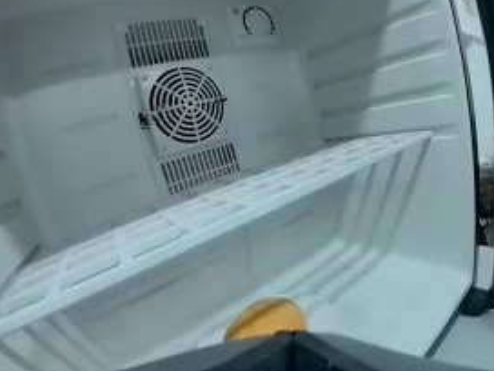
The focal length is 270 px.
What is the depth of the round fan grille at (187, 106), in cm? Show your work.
Actual span ≈ 8.6 cm
Opposite edges: (167, 71), (207, 141)
Apparent span = √((207 - 167)² + (141 - 71)²) = 81 px
Depth = focal length · actual span / apparent span = 270 · 8.6 / 81 = 28.7 cm
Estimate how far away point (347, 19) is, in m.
0.280
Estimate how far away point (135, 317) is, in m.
0.255
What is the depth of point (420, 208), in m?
0.301
